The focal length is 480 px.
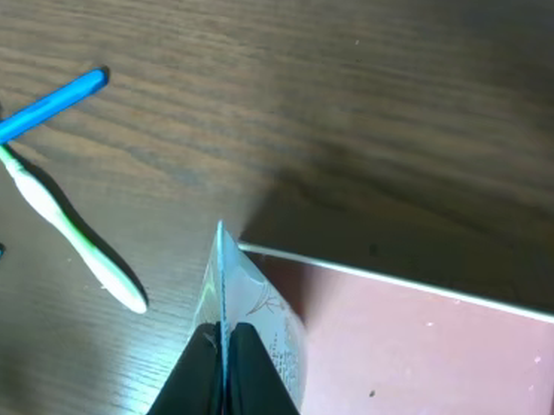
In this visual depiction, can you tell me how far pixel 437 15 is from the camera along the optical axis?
1.000ft

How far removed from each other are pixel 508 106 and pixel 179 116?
19.9 centimetres

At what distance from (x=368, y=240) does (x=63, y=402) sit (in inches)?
8.30

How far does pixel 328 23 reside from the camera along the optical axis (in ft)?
1.004

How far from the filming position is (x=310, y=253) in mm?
295

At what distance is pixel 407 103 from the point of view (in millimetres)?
301

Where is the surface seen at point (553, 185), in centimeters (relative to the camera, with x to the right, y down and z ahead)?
(15.8, -1.3, 29.5)

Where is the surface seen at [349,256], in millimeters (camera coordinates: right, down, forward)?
(42, 29, 294)

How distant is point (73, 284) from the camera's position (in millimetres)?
294

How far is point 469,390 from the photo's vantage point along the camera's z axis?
0.938 ft

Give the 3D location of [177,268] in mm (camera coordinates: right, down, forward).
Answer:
(-61, 37, 294)

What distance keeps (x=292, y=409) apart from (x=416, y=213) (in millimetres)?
243

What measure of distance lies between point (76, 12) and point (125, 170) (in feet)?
0.382

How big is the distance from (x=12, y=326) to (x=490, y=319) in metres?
0.287

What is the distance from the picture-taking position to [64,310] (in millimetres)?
293

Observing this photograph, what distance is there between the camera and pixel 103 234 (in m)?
0.297

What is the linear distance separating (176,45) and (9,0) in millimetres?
127

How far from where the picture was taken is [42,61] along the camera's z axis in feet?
1.009
